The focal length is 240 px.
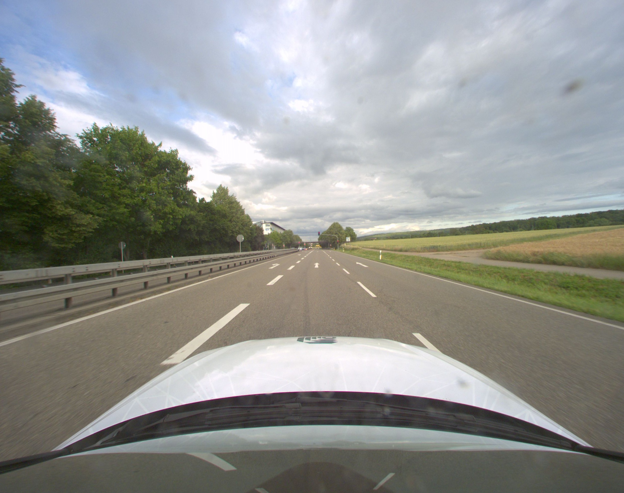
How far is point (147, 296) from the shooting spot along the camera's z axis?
7.62 metres

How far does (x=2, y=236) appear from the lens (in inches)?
578

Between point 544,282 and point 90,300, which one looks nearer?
point 90,300

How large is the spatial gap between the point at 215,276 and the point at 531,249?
70.8ft

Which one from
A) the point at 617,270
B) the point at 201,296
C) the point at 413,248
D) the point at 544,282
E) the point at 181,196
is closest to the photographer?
the point at 201,296

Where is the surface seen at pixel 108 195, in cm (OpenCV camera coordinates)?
(-1586, -392, 1874)

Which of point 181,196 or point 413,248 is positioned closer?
point 181,196

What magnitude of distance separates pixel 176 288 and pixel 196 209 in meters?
26.3

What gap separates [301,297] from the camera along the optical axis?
710cm

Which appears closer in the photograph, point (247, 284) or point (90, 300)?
point (90, 300)

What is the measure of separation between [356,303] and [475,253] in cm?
2587

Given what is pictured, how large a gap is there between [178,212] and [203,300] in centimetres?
2160

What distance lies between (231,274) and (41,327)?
903 cm

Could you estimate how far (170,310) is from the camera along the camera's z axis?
5.93 m

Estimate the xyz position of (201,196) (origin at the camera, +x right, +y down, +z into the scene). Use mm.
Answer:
(-18618, -8310, 40613)

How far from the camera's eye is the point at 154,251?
90.2ft

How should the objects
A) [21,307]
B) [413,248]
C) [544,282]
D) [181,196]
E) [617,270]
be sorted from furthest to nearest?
[413,248] → [181,196] → [617,270] → [544,282] → [21,307]

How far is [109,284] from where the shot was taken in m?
6.73

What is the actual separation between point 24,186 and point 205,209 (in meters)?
27.1

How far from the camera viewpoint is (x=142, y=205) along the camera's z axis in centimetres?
2185

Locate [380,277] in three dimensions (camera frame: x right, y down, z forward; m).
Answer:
(3.15, 1.42, 11.10)

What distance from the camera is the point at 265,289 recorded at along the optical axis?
8.54 m

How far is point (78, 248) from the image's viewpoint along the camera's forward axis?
18610 millimetres
